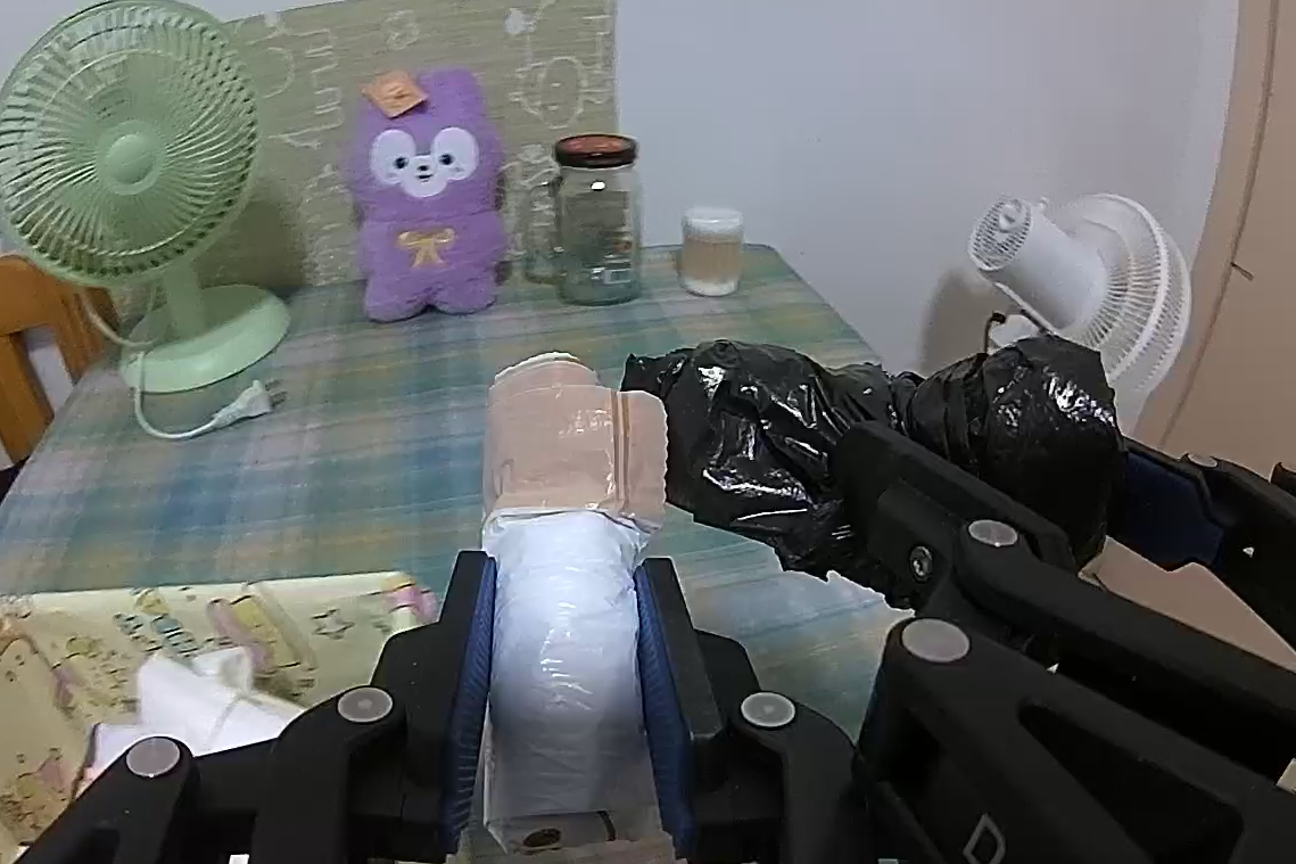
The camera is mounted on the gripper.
1. which is nearer, the small cotton-swab tub at 712,253 or the green desk fan at 140,190
The green desk fan
2. For a 10 in opening, is the purple plush toy at 430,213 narrow enough?
Yes
3. Guess how far the yellow patterned fabric box at 15,725 is from the lens.
7.9 in
4. Is it the purple plush toy at 430,213 or the plaid table at 345,441 that's farther from the camera?
The purple plush toy
